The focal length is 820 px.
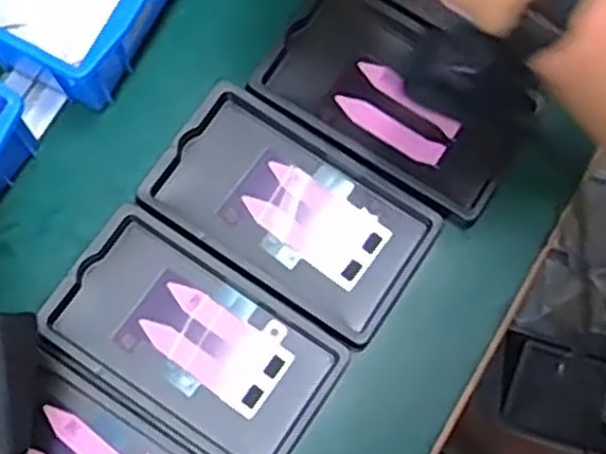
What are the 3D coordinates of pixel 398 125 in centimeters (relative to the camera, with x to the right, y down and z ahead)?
(5.8, -6.2, 50.2)

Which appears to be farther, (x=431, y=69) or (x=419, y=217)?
(x=419, y=217)

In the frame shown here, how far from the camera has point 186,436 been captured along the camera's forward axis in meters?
0.449

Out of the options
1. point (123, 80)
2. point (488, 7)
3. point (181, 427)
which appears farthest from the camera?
point (123, 80)

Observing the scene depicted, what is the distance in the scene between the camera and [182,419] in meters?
0.452

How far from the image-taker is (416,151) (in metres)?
0.499

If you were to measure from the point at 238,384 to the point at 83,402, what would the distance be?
0.288 ft

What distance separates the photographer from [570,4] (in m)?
0.358

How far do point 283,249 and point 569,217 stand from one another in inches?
18.17

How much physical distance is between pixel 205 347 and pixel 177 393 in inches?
1.19

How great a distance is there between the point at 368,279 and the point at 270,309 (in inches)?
2.36

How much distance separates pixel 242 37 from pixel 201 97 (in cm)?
4.5

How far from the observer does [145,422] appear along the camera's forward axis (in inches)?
17.65

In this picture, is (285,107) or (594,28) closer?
(594,28)

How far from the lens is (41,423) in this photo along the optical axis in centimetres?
44.5

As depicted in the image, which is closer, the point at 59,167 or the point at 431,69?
the point at 431,69

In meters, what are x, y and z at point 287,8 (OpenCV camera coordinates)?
(-0.010, -0.134, 0.509)

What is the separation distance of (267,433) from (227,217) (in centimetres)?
12.8

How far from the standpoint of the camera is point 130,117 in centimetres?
50.2

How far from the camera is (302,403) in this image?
0.457m

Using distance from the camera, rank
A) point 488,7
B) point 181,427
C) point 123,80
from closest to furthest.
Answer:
point 488,7, point 181,427, point 123,80

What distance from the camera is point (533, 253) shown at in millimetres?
487

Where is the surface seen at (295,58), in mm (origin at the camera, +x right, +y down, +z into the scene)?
(-5, -103, 507)
